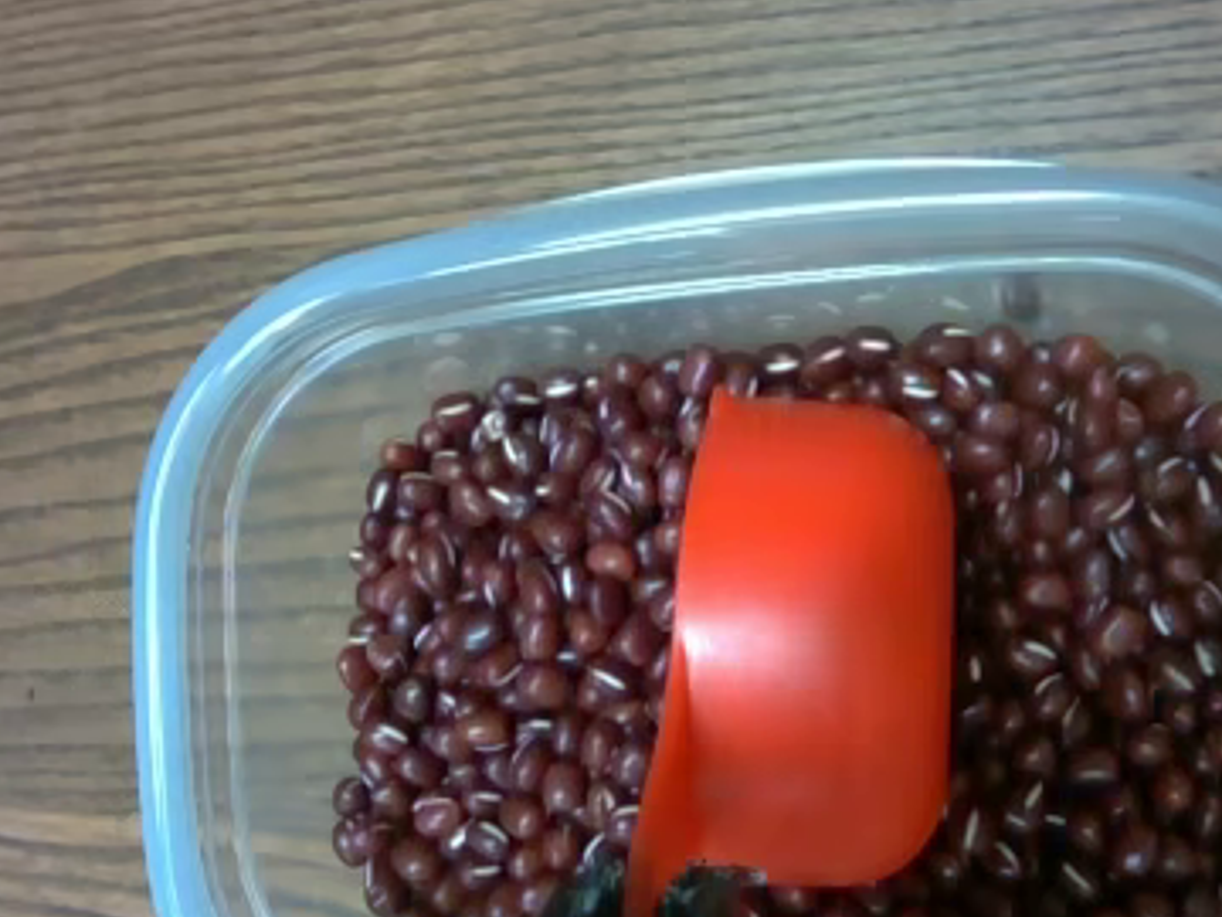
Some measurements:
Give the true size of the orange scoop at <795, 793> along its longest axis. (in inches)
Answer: Somewhere around 2.2 in.
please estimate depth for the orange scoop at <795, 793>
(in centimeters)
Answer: Its depth is about 12.2 cm.
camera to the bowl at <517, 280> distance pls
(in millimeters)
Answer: Estimated at 136 mm.
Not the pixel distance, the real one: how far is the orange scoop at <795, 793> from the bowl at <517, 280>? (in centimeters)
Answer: 7.0 cm
